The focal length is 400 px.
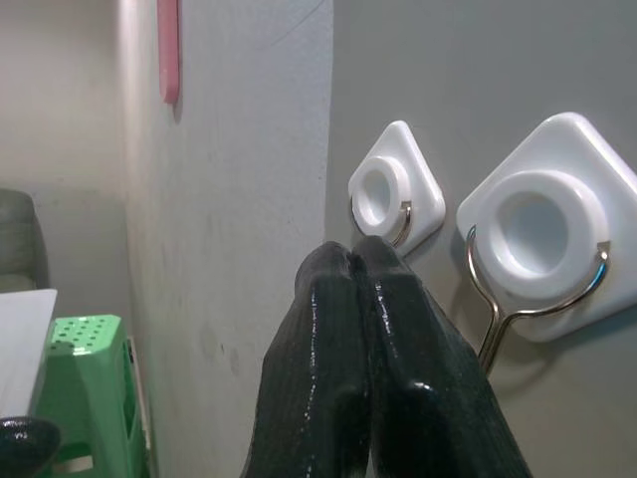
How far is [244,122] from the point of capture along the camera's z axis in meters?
0.298

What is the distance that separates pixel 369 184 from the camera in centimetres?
14.9

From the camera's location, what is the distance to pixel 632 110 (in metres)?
0.078

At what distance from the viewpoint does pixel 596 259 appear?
0.260ft

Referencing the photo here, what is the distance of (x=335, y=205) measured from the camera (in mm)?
183

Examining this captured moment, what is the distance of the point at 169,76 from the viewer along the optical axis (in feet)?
1.671

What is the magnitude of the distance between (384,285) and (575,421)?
0.055 metres

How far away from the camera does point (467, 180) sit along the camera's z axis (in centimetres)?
11.5

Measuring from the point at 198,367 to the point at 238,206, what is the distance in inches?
9.02

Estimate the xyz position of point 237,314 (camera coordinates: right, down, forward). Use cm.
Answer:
(-6.4, 6.3, 31.7)

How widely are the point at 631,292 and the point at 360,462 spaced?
6.1cm

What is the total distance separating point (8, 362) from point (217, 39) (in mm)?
610

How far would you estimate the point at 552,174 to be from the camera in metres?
0.087

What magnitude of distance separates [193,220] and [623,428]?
43.8 centimetres

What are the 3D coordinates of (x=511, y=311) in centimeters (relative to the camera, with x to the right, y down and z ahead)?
(4.8, 1.9, 10.0)

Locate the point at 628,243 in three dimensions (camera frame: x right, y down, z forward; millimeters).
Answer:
(59, 2, 76)

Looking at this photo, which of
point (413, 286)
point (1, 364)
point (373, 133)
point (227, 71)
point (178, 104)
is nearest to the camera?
point (413, 286)

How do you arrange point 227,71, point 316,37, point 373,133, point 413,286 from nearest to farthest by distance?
point 413,286 → point 373,133 → point 316,37 → point 227,71

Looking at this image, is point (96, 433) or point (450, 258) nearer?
point (450, 258)

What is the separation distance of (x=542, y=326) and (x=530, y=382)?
0.049 ft

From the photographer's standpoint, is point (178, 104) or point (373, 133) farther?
point (178, 104)

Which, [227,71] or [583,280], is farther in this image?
[227,71]

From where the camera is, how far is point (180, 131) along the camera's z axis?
20.69 inches
